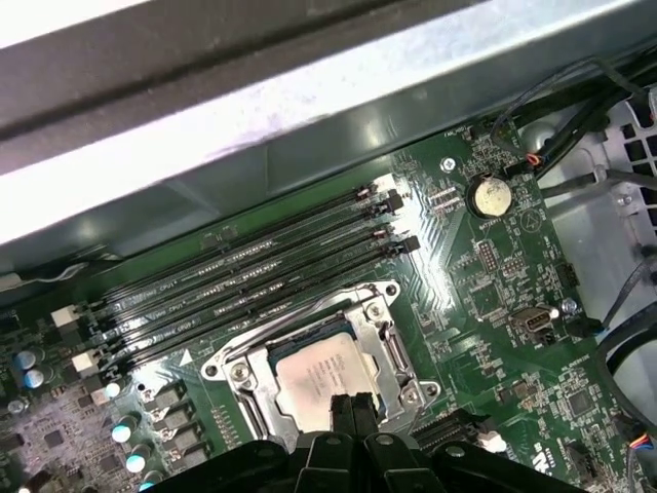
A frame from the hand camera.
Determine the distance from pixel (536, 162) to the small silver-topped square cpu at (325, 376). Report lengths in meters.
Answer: About 0.144 m.
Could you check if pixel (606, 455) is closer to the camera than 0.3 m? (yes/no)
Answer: Yes.
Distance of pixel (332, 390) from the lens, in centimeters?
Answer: I'd say 19.3 cm.
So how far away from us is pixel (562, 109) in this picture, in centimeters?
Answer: 23.5 cm, roughly.
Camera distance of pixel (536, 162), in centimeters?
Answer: Estimated at 19.5 cm.
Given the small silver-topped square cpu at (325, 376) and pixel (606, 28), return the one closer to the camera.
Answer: Pixel (606, 28) is closer to the camera.
